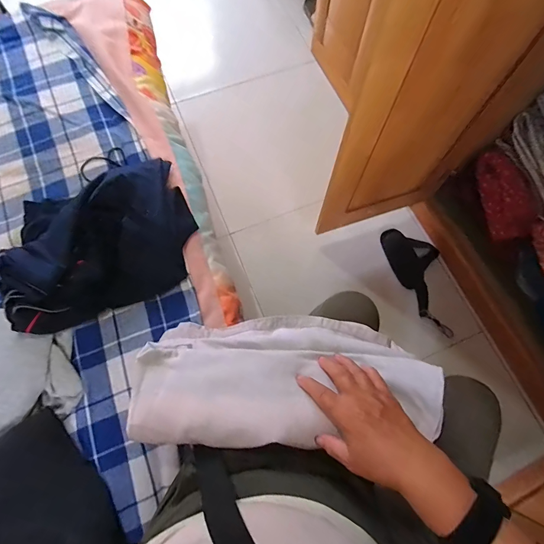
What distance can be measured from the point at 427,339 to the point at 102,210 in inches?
35.52

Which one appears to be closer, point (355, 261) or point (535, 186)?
point (535, 186)

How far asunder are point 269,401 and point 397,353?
183 mm

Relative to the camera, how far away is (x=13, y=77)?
68.7cm

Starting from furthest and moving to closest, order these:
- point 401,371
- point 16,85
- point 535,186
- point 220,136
1. point 220,136
2. point 535,186
3. point 16,85
4. point 401,371

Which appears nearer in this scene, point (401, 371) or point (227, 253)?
point (401, 371)

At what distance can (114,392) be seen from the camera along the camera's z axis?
506mm

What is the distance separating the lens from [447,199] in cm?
112.9

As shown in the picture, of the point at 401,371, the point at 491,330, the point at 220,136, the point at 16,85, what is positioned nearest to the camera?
the point at 401,371

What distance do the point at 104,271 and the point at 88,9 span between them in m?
0.612

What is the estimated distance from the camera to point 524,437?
879 millimetres

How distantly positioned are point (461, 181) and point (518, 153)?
294 mm

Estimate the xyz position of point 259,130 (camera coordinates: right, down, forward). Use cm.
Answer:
(-5.2, -58.2, 136.8)

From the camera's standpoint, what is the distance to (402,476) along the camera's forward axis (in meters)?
0.296

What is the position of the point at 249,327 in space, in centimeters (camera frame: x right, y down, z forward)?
(-3.3, 8.1, 48.8)

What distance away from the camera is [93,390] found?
1.664ft

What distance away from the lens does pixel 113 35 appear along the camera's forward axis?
0.690 meters

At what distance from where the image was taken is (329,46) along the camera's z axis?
1196 mm

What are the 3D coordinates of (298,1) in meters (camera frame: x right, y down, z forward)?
(0.121, -1.215, 1.494)

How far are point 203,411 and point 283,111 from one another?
123.1 cm

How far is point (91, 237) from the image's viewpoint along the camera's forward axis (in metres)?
0.526

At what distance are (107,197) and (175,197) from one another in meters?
0.109

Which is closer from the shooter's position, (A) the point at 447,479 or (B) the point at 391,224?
(A) the point at 447,479
